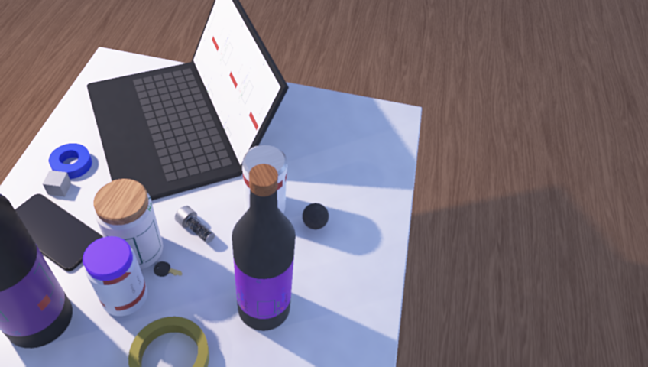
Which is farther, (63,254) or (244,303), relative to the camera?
(63,254)

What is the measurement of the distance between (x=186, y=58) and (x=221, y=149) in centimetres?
128.8

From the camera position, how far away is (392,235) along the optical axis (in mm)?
899

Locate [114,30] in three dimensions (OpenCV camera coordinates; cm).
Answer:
(-83.2, -60.5, 219.8)

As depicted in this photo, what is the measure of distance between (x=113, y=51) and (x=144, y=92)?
0.518 feet

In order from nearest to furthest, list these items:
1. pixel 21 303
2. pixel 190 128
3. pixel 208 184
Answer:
1. pixel 21 303
2. pixel 208 184
3. pixel 190 128

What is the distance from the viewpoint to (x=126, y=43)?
2155 millimetres

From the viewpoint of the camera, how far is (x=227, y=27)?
0.979 metres

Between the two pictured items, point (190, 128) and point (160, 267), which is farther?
point (190, 128)

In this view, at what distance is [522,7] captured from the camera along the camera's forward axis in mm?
2544

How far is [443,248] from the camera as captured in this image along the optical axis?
168.4 centimetres

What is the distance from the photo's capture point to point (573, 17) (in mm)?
2528

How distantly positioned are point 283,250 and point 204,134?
1.372 feet

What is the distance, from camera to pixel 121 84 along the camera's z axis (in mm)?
1047

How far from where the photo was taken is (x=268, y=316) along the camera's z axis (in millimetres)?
746

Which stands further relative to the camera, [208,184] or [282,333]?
[208,184]

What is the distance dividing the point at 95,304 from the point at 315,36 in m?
1.713

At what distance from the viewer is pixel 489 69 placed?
224.0cm

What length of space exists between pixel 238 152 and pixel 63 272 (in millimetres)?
326

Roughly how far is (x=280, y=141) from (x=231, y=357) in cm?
40.4

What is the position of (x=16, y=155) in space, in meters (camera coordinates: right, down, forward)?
(-0.984, -0.089, 1.771)

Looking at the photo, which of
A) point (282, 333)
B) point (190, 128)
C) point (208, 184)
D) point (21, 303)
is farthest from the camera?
point (190, 128)

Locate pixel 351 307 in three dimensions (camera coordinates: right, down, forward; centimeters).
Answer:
(4.0, 18.2, 81.3)
